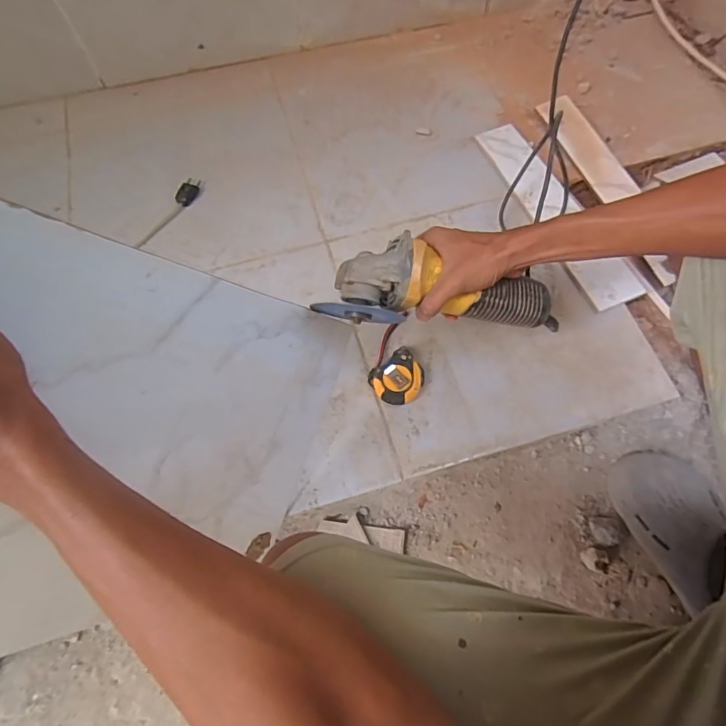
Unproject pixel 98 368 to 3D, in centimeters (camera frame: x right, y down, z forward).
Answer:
(-19.3, 0.4, 34.2)

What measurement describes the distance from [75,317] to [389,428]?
1.347ft

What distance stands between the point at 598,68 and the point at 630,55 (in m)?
0.084

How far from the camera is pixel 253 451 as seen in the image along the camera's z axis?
50.0 cm

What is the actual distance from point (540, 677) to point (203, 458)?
1.078 feet

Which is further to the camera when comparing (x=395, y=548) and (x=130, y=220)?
(x=130, y=220)

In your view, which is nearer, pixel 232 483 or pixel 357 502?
pixel 232 483

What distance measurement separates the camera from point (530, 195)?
0.785 meters

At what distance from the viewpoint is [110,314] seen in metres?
0.337

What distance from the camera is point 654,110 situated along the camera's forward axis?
88.5 cm

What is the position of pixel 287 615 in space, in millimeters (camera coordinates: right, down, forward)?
(-38, 128, 237)

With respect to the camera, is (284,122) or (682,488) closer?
(682,488)

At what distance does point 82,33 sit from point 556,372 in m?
1.052

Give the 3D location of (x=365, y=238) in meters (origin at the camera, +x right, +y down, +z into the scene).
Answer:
(0.004, -0.206, 0.774)

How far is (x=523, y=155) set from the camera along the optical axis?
821 millimetres

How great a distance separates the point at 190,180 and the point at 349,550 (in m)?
0.757

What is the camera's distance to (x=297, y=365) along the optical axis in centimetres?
51.1

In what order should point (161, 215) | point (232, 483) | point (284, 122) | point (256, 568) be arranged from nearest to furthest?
1. point (256, 568)
2. point (232, 483)
3. point (161, 215)
4. point (284, 122)

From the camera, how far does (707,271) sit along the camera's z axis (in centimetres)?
43.3

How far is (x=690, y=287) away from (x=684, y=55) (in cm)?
79.9

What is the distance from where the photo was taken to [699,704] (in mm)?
306

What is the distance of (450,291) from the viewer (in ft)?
1.572

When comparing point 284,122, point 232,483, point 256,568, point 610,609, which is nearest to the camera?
point 256,568
